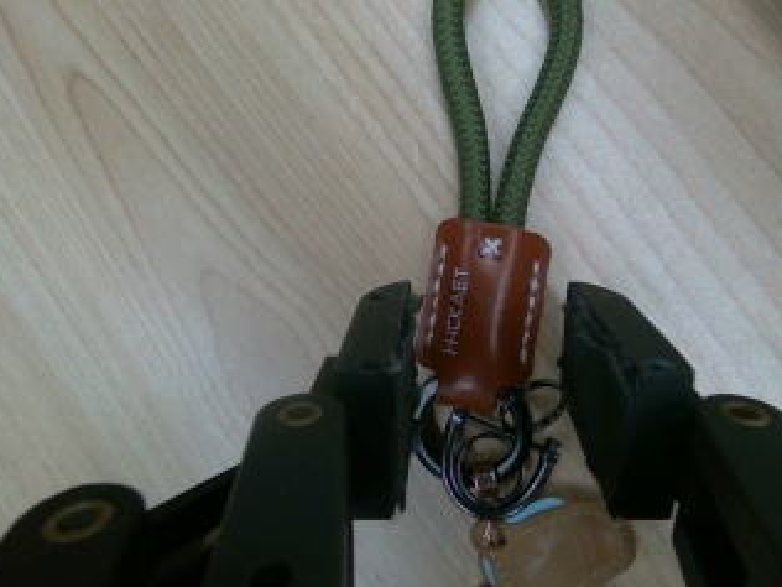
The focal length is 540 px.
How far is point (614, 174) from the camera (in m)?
0.119
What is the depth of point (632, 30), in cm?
11.8
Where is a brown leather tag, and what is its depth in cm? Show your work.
Location: (565, 551)
Edges: (478, 548), (634, 548)
Span in pixels = 634 - 478 = 156 px
Physical span ≈ 3.4 cm
Depth = focal length * physical span / span in pixels = 540 * 3.4 / 156 = 11.8 cm
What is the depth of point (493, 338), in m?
0.093
